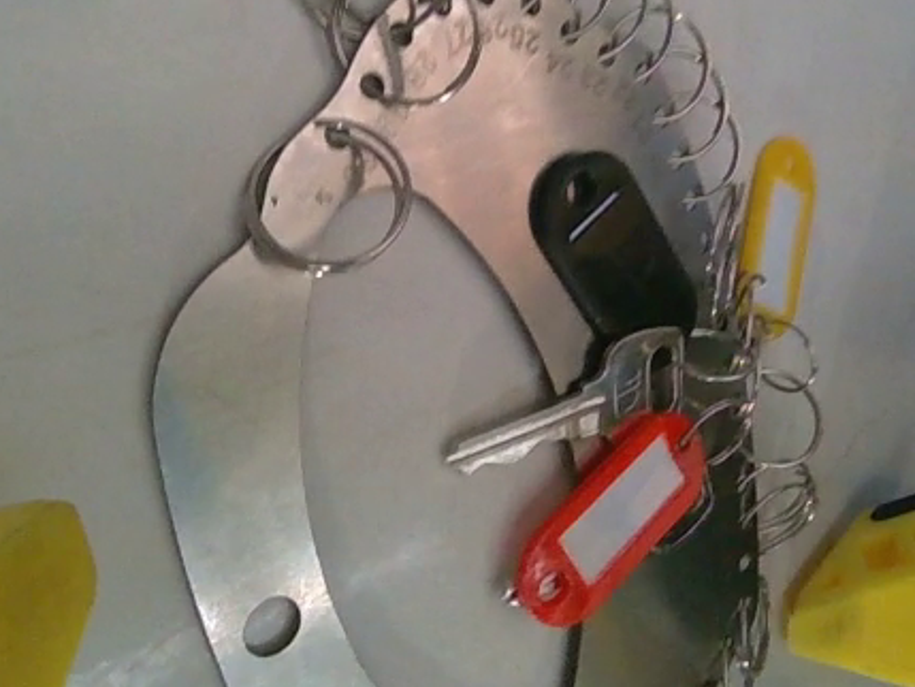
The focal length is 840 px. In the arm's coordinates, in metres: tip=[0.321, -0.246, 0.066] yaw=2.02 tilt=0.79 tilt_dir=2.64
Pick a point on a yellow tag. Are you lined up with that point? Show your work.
Yellow tag: at (783, 176)
Spot straight below the gripper: (315, 451)
Offset right in the picture ≈ 0.120 m
Offset up in the picture ≈ 0.044 m
Picture right, in the arm's axes = (cos(yaw), sin(yaw)) = (cos(2.02), sin(2.02)) = (-0.434, 0.901)
Picture up, in the arm's axes = (-sin(yaw), cos(yaw)) = (-0.901, -0.434)
Move = offset right · picture right + offset up · picture up = 0.120 · (-0.434, 0.901) + 0.044 · (-0.901, -0.434) = (-0.092, 0.089) m
New position = tip + move = (0.321, -0.246) + (-0.092, 0.089) = (0.229, -0.157) m
Length of the move = √((-0.092)² + 0.089²) = 0.128 m
Lined up (within 0.02 m)? 0.128 ≥ 0.02, so no
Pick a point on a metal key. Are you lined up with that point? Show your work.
Metal key: at (617, 391)
Spot straight below the gripper: (315, 451)
Offset right in the picture ≈ 0.061 m
Offset up in the picture ≈ 0.002 m
Picture right, in the arm's axes = (cos(yaw), sin(yaw)) = (cos(2.02), sin(2.02)) = (-0.434, 0.901)
Picture up, in the arm's axes = (-sin(yaw), cos(yaw)) = (-0.901, -0.434)
Move = offset right · picture right + offset up · picture up = 0.061 · (-0.434, 0.901) + 0.002 · (-0.901, -0.434) = (-0.028, 0.054) m
New position = tip + move = (0.321, -0.246) + (-0.028, 0.054) = (0.293, -0.192) m
Length of the move = √((-0.028)² + 0.054²) = 0.061 m
Lined up (within 0.02 m)? 0.061 ≥ 0.02, so no
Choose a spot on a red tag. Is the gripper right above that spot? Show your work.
Red tag: at (636, 491)
Spot straight below the gripper: (315, 451)
Offset right in the picture ≈ 0.063 m
Offset up in the picture ≈ -0.018 m
Picture right, in the arm's axes = (cos(yaw), sin(yaw)) = (cos(2.02), sin(2.02)) = (-0.434, 0.901)
Picture up, in the arm's axes = (-sin(yaw), cos(yaw)) = (-0.901, -0.434)
Move = offset right · picture right + offset up · picture up = 0.063 · (-0.434, 0.901) + (-0.018) · (-0.901, -0.434) = (-0.011, 0.065) m
New position = tip + move = (0.321, -0.246) + (-0.011, 0.065) = (0.310, -0.181) m
Length of the move = √((-0.011)² + 0.065²) = 0.066 m
Lined up (within 0.02 m)? 0.066 ≥ 0.02, so no
